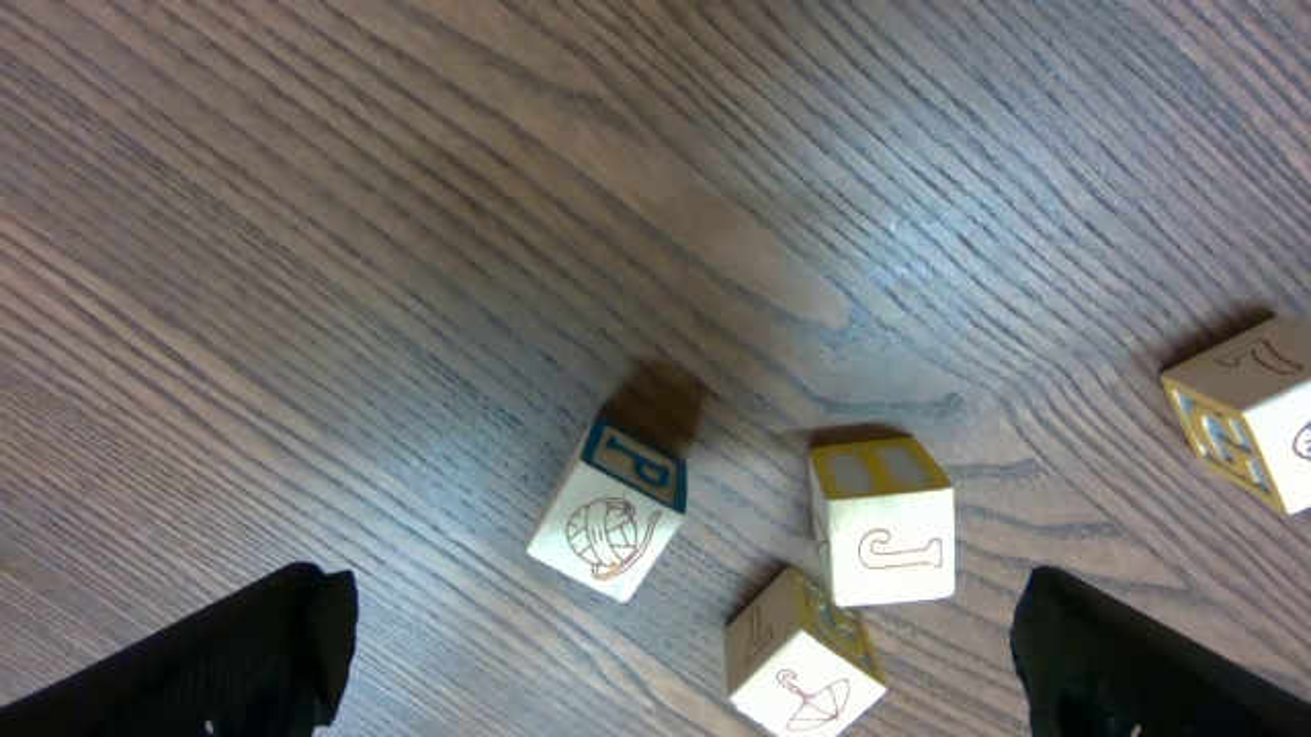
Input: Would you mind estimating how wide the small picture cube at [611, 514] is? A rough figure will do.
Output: 3 centimetres.
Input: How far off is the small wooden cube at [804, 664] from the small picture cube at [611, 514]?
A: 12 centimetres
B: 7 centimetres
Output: B
